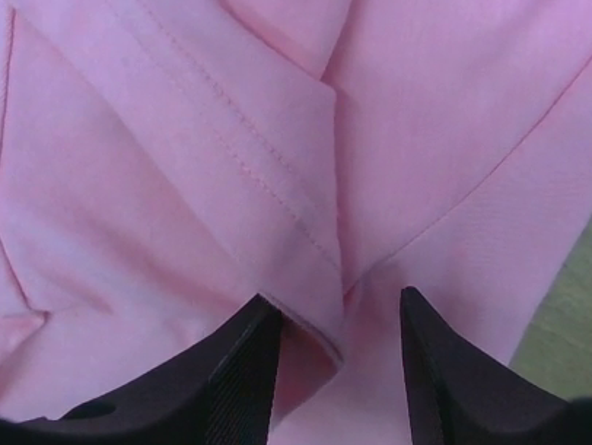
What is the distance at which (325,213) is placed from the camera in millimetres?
142

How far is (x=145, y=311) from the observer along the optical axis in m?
0.158

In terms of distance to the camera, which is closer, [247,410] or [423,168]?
[247,410]

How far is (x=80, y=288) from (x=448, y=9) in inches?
4.60

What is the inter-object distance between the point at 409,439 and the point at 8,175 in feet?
0.426

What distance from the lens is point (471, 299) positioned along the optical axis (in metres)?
0.151

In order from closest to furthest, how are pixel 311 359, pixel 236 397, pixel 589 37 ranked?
pixel 236 397 → pixel 589 37 → pixel 311 359

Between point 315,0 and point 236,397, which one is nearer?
point 236,397

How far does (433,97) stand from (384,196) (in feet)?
0.091

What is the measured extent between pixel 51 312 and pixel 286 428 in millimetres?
73

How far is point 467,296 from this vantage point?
15.1 cm

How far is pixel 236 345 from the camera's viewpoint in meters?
0.106

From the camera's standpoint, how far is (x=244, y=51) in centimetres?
13.5

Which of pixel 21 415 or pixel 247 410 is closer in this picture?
pixel 247 410

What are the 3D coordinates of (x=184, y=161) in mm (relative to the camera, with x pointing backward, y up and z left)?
(-139, 14, 26)

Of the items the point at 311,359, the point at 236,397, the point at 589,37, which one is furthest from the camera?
the point at 311,359

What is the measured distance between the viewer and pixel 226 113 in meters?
0.135

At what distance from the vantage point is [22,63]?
0.150m

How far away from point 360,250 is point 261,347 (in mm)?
43

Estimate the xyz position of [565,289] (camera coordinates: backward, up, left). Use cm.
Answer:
(-15.6, -1.9, -7.6)

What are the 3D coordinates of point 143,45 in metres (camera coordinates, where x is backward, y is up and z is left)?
(-0.137, 0.041, 0.035)

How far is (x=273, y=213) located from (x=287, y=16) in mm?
46

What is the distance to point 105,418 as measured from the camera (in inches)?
2.88
